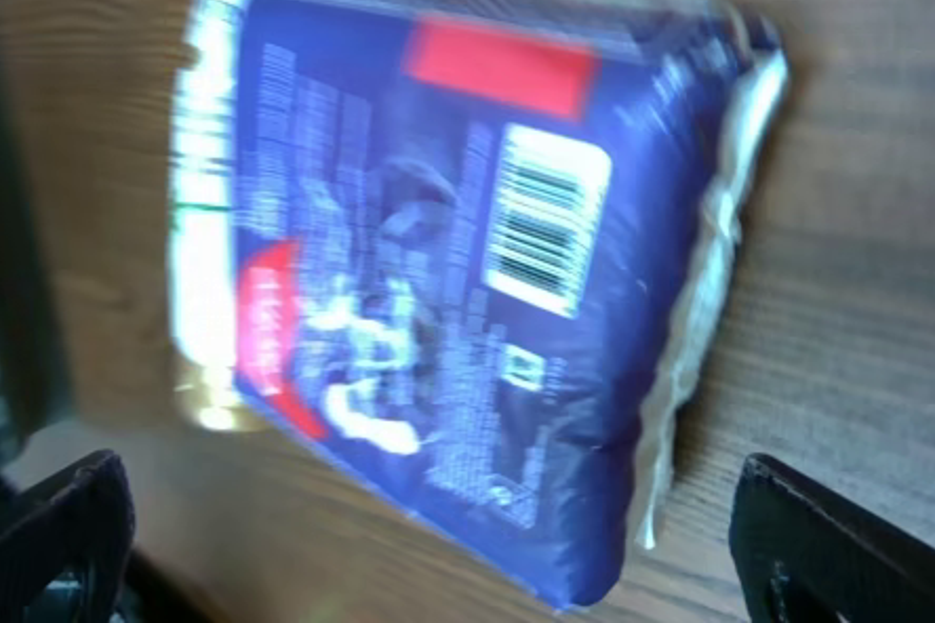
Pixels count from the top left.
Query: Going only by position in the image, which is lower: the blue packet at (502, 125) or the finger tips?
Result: the finger tips
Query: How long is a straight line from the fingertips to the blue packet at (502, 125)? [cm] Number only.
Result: 6.5
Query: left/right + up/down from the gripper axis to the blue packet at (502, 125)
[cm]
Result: 1.3 to the right, 3.9 up
